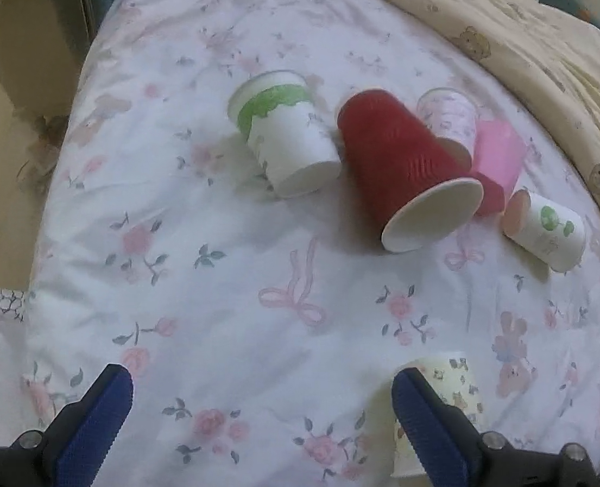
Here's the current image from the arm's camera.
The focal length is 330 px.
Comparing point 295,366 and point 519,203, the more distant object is point 519,203.
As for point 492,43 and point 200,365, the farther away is point 492,43.
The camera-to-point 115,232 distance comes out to 0.20 m.
